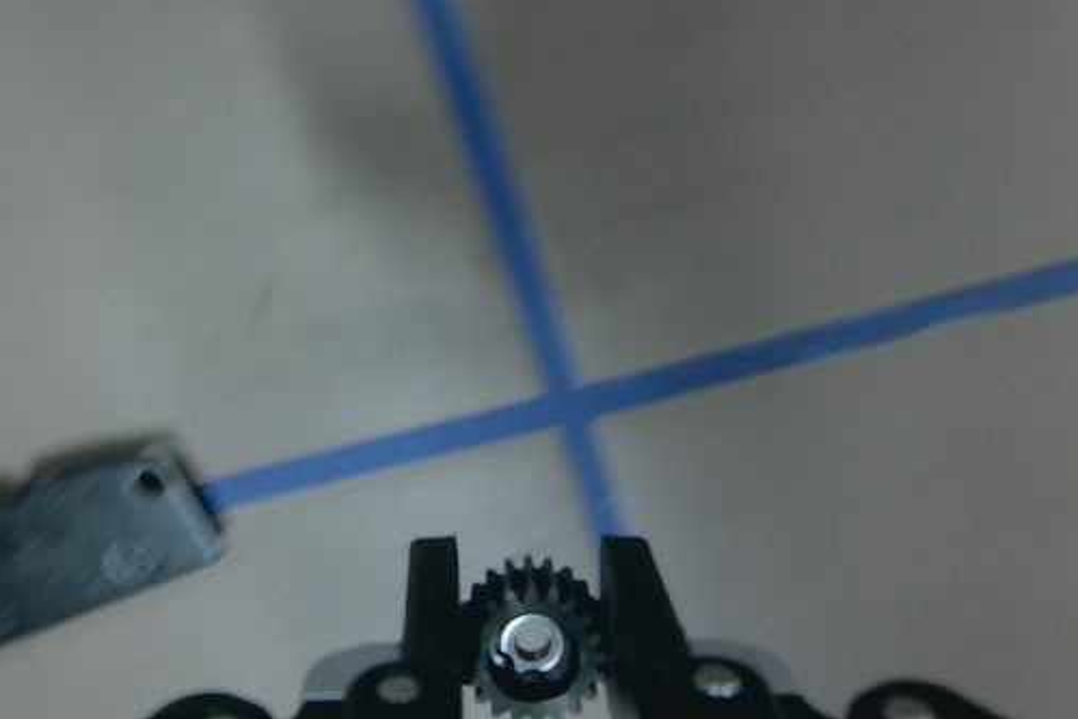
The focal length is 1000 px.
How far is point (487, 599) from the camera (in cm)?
15.2
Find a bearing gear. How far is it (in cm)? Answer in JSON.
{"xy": [539, 663], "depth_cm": 14.9}
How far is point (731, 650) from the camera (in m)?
0.296
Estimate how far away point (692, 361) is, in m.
0.274
